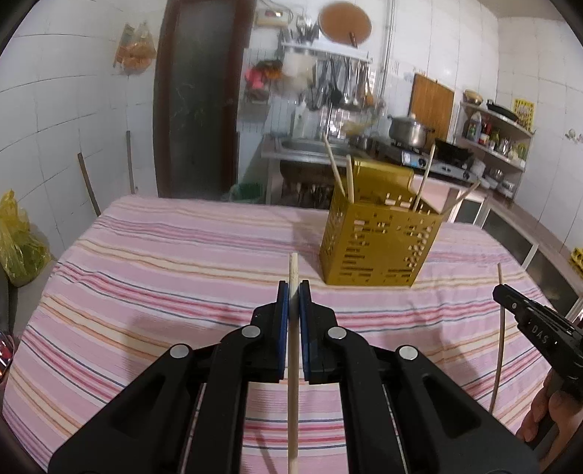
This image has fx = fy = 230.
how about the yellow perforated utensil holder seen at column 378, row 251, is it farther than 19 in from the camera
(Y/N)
N

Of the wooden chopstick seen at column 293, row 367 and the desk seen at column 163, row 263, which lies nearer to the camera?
the wooden chopstick

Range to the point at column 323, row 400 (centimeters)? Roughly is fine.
18 cm

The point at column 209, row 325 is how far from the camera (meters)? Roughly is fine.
0.23 m

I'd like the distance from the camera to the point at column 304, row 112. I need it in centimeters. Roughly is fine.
130 cm

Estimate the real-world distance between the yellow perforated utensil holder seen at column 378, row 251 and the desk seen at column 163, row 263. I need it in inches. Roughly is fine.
12 in

